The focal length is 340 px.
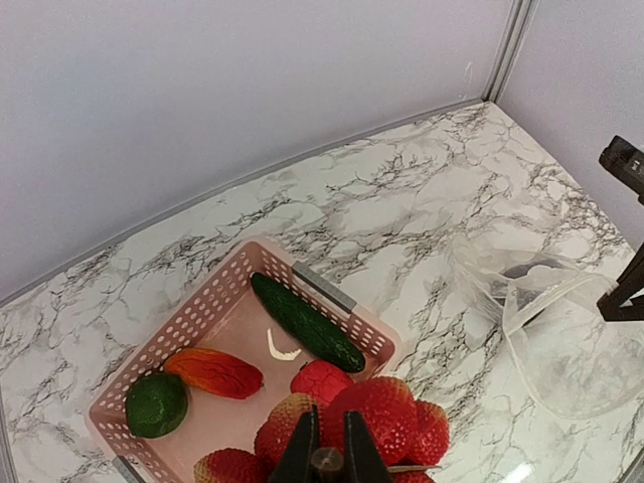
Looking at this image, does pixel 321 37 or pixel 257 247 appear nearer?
pixel 257 247

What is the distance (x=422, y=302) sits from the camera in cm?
42.8

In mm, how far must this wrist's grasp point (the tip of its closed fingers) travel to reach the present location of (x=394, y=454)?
30

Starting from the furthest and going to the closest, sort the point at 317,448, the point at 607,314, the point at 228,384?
the point at 228,384
the point at 607,314
the point at 317,448

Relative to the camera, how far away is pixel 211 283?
14.15 inches

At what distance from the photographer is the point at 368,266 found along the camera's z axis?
455mm

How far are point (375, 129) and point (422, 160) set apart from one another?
0.122m

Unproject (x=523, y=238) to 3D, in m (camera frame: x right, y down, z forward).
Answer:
(0.311, -0.015, 0.480)

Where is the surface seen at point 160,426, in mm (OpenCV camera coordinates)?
(-179, 189, 298)

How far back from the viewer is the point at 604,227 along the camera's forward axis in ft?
1.630

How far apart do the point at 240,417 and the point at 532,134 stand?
30.69 inches

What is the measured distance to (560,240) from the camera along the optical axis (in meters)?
0.479

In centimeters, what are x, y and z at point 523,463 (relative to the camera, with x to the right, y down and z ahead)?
(24.1, 26.5, 31.4)

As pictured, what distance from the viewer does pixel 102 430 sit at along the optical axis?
0.267 m

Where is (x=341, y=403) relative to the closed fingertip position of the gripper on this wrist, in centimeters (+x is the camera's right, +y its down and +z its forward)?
(0.4, 0.2, 2.0)

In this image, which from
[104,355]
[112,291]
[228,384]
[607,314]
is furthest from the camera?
[112,291]

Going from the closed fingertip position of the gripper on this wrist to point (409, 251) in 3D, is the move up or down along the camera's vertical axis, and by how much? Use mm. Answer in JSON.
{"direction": "up", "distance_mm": 49}

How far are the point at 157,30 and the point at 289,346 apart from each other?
40.5cm

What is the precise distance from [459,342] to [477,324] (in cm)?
3.7

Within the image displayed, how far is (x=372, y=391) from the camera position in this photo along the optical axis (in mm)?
116

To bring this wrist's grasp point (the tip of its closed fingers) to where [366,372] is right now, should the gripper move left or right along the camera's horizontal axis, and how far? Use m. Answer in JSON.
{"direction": "right", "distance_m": 0.044}

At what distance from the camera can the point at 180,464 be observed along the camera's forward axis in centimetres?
31.7

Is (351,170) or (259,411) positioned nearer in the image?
(259,411)

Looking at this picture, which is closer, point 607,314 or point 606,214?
point 607,314

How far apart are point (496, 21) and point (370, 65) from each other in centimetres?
30.8

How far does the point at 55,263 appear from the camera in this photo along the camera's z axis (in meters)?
0.450

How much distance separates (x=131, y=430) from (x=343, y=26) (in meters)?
0.580
